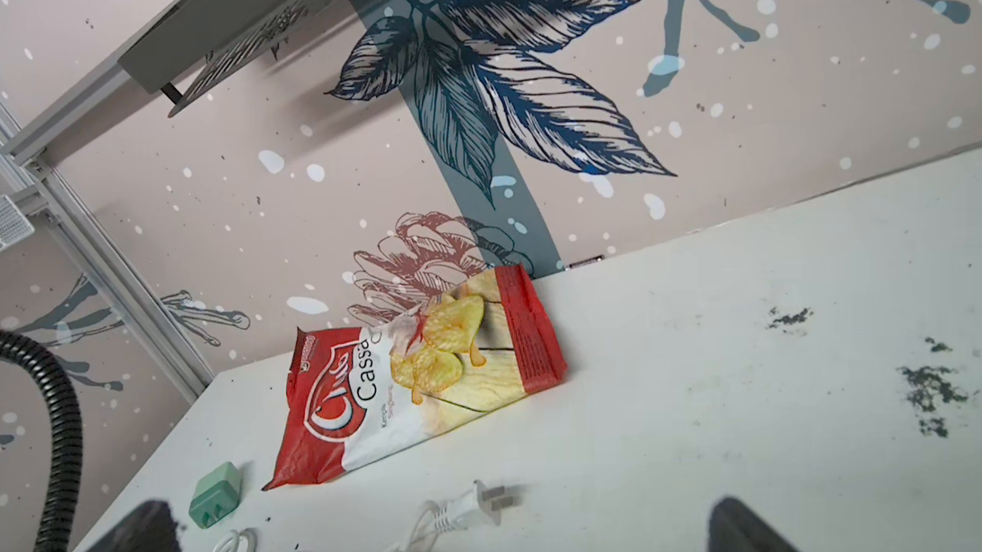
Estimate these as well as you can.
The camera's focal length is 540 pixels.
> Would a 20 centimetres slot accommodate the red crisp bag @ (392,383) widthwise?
yes
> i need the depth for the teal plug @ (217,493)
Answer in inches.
20.6 inches
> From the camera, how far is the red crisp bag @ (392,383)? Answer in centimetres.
49.3 centimetres
